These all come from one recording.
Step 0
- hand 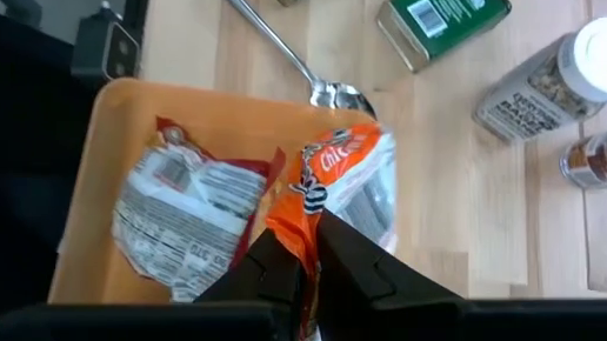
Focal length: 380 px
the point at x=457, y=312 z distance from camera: 3.8 centimetres
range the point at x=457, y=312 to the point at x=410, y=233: 27.2 centimetres
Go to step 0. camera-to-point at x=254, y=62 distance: 31.5 centimetres
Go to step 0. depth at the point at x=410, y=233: 30.0 centimetres
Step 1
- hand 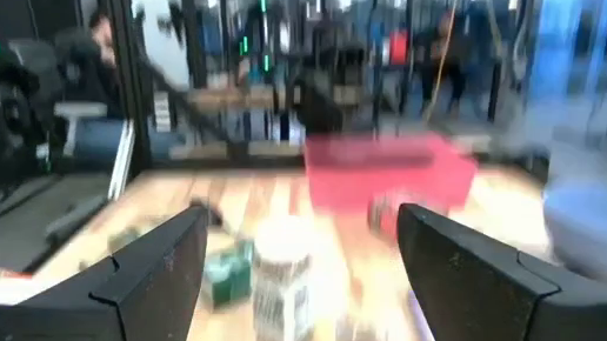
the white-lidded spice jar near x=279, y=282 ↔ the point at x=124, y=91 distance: 55.5 centimetres
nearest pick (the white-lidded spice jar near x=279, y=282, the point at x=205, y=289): the white-lidded spice jar near x=279, y=282
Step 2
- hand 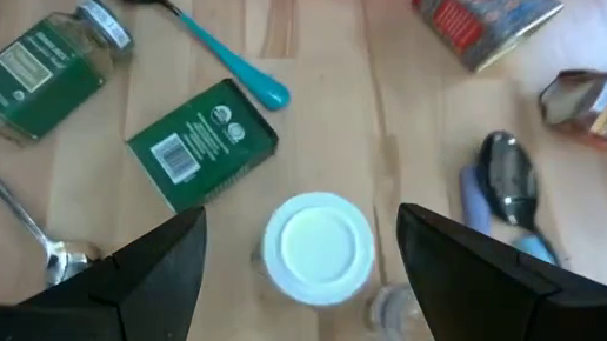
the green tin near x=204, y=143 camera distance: 23.9 centimetres
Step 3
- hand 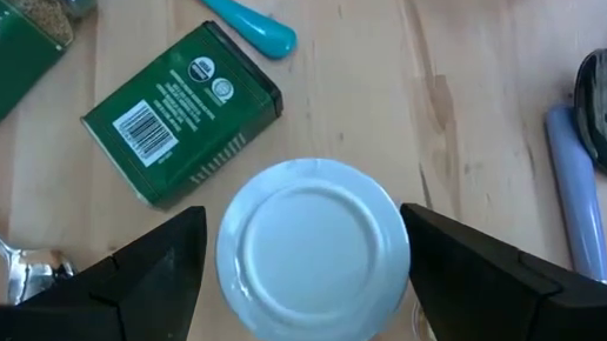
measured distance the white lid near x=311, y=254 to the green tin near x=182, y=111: 11.7 centimetres
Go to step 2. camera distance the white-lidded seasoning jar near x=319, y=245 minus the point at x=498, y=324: 7.8 centimetres
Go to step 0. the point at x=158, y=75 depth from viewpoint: 31.0 centimetres
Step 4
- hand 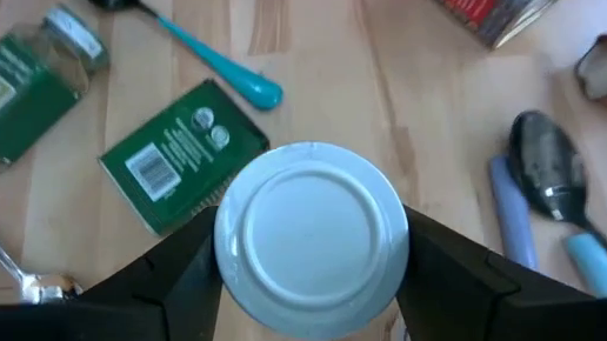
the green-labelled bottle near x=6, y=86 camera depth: 20.4 centimetres
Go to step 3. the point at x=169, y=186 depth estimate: 17.1 centimetres
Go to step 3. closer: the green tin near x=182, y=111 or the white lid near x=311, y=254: the white lid
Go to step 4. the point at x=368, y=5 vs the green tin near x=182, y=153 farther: the point at x=368, y=5
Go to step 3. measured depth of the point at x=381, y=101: 20.9 centimetres
